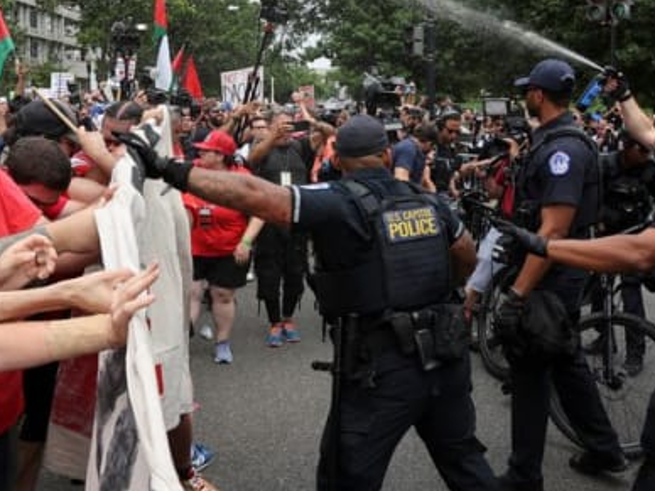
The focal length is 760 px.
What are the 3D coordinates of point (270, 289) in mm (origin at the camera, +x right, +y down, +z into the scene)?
(-520, 402, 6936)

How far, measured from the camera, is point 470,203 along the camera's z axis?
4.01 metres

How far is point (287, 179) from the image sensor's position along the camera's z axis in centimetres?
739

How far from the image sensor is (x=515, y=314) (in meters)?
3.83

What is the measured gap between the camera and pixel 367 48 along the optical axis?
92.8 feet

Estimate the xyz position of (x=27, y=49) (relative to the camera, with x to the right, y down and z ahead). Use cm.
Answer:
(-2872, -1877, 7145)

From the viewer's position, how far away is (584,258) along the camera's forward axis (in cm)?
285

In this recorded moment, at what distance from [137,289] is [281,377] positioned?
14.4ft

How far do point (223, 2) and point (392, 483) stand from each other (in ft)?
176

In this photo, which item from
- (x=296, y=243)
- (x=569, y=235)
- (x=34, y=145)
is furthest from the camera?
(x=296, y=243)

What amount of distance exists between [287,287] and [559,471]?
3424 mm

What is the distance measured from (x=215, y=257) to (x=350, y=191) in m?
3.58

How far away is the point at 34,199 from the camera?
325cm

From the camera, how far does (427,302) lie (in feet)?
9.79

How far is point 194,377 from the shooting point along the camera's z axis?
19.4 ft

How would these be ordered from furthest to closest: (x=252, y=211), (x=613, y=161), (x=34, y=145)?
(x=613, y=161) > (x=34, y=145) > (x=252, y=211)

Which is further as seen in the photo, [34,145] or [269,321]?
[269,321]

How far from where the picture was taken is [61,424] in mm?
3205

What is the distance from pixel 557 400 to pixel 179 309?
8.28 feet

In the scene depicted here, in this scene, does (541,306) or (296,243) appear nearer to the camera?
(541,306)

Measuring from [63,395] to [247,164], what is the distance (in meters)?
4.28

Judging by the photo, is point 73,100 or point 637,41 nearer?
point 73,100

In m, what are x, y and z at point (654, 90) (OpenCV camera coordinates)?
(9.52, -4.54, 22.71)
